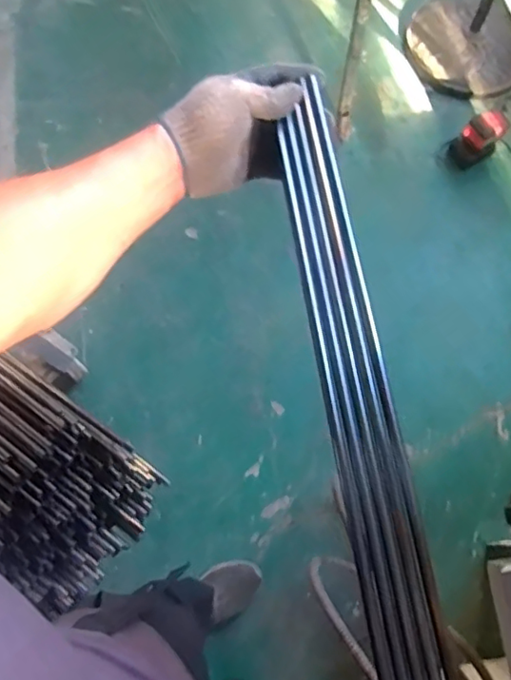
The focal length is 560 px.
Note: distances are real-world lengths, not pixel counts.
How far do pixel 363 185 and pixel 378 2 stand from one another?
59.5cm

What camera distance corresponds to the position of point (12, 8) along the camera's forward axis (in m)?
1.915

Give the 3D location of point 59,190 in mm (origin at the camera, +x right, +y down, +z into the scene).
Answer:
(-153, -116, 448)

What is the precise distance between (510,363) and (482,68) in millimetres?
957

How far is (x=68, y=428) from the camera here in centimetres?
70.1

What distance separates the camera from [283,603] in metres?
1.374

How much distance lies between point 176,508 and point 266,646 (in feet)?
1.328

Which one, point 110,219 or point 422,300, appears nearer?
point 110,219

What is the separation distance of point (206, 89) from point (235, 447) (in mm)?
1133

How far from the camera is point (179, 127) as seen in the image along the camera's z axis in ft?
1.601

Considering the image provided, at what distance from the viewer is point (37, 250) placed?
0.432 metres

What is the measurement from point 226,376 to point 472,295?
0.729 m

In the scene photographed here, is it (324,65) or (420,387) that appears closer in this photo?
(420,387)

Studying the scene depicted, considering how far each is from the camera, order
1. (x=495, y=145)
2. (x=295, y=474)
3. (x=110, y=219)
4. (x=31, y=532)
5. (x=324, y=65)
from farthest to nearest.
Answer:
(x=324, y=65), (x=495, y=145), (x=295, y=474), (x=31, y=532), (x=110, y=219)

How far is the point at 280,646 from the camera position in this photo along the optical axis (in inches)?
53.38

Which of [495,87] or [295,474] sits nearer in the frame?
[295,474]

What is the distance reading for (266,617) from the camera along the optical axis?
1.370 meters

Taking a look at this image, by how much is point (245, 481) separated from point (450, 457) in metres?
0.561

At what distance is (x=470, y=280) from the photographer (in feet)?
5.144

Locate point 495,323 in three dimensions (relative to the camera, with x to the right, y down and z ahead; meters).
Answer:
(0.656, -0.043, 1.498)

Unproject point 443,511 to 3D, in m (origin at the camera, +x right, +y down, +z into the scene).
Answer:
(0.501, 0.456, 1.453)

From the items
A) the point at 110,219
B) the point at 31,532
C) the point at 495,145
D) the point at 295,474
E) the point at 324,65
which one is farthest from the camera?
the point at 324,65

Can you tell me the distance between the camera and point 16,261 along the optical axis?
0.421 m
